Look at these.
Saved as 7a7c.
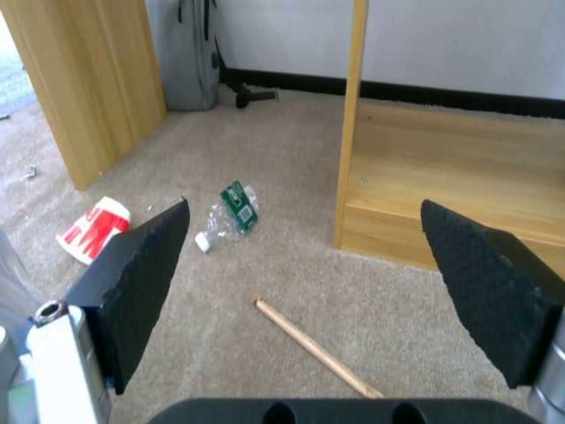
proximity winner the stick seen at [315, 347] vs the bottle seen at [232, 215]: The stick.
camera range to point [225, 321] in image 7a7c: 50.1 centimetres.
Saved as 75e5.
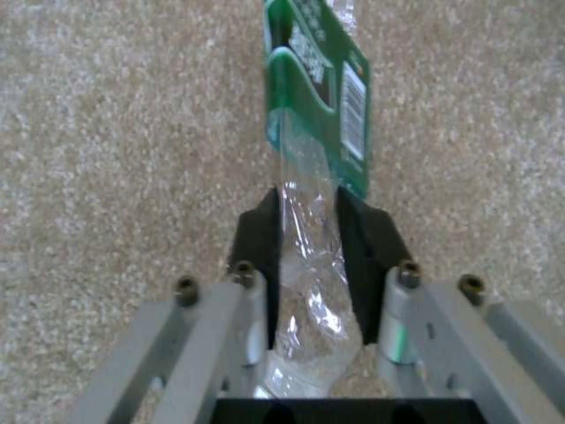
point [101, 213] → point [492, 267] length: 19.5 centimetres.
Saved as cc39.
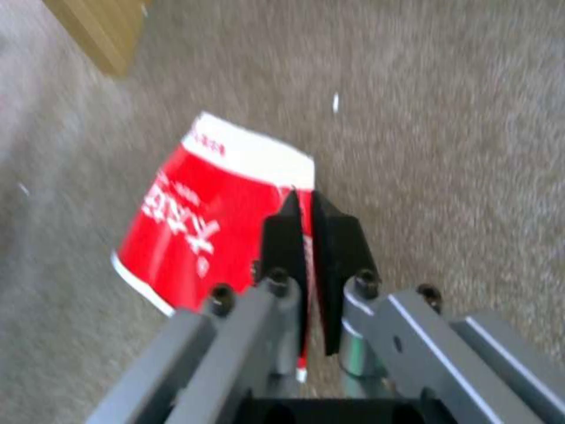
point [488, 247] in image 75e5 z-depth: 14.6 centimetres.
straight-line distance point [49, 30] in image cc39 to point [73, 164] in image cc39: 14.9 centimetres.
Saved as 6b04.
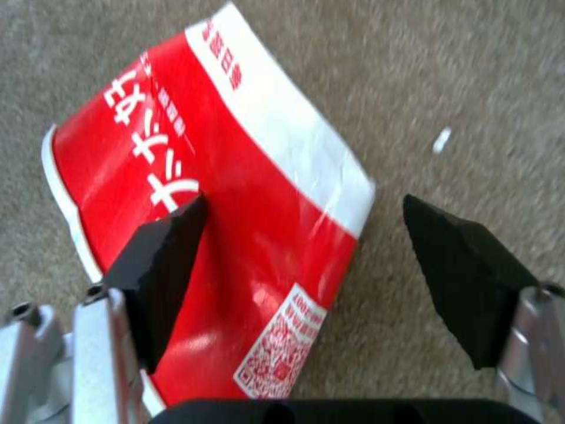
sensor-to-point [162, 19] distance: 16.4 centimetres.
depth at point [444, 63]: 14.6 centimetres.
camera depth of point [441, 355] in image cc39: 6.3 centimetres.
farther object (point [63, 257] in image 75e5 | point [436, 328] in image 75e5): Point [63, 257] in image 75e5.
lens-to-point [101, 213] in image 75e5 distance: 13.7 centimetres.
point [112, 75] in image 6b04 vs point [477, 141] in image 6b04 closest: Point [477, 141] in image 6b04.
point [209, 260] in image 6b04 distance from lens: 12.7 centimetres.
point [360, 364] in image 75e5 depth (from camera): 13.1 centimetres.
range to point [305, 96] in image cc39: 24.7 centimetres.
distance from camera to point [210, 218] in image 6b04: 12.9 centimetres.
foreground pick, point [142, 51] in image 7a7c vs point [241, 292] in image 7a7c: Point [241, 292] in image 7a7c.
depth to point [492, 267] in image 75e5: 14.5 centimetres.
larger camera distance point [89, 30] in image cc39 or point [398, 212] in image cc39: Point [89, 30] in image cc39.
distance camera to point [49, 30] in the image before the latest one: 32.0 centimetres.
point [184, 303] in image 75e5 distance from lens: 7.7 centimetres.
